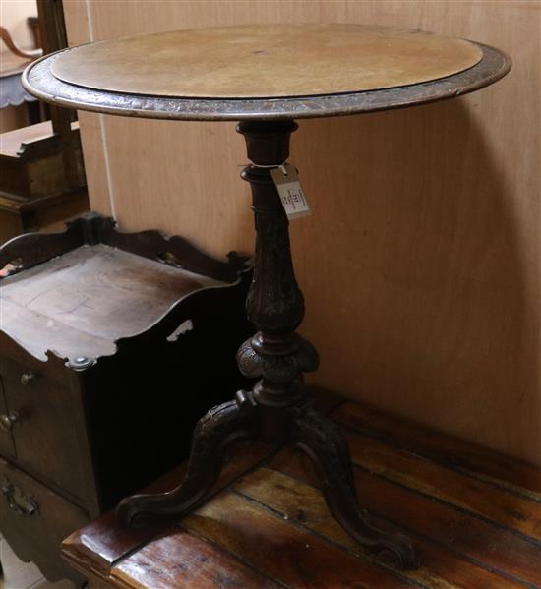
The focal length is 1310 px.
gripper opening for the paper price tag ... 0.03 meters.
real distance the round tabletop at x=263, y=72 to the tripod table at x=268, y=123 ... 0.11 meters.
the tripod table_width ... 0.70 meters.
